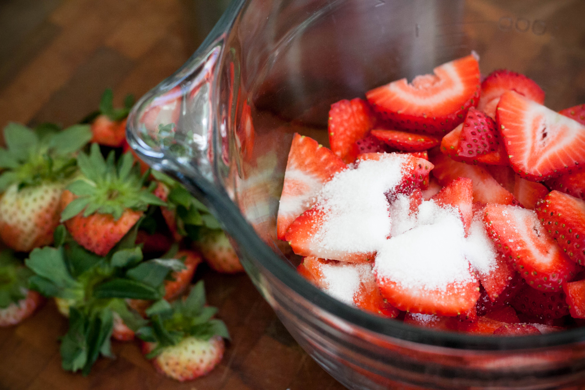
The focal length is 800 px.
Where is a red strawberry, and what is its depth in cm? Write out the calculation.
Pixel: (430, 97)
Edge pixels: (377, 111), (478, 82)
Size in the image = sqrt((478 - 377)^2 + (111 - 82)^2) = 105 px
Real size ≈ 3.5 cm
Depth = focal length * real size / size in the image = 800 * 3.5 / 105 = 26.7 cm
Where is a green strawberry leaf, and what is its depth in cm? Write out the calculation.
Pixel: (126, 290)
Edge pixels: (94, 288), (159, 292)
Size in the image = sqrt((159 - 94)^2 + (292 - 288)^2) = 65 px
Real size ≈ 2.3 cm
Depth = focal length * real size / size in the image = 800 * 2.3 / 65 = 28.3 cm
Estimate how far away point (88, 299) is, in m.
0.286
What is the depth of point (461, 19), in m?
0.291
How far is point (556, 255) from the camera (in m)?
0.240
